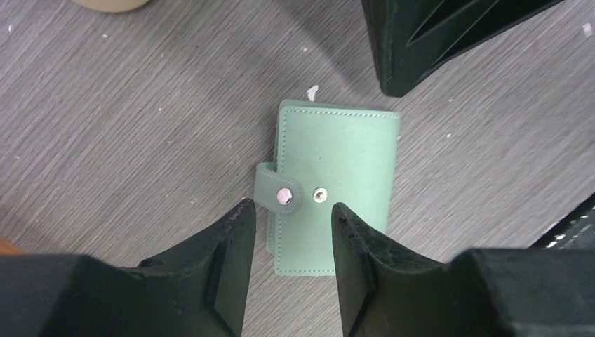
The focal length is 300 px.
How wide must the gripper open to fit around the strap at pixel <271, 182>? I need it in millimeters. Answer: 21 mm
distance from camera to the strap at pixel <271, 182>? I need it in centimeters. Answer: 17.4 cm
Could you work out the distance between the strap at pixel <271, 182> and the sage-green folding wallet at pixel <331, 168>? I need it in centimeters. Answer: 3.6 cm
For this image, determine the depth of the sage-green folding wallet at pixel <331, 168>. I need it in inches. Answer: 7.1 in
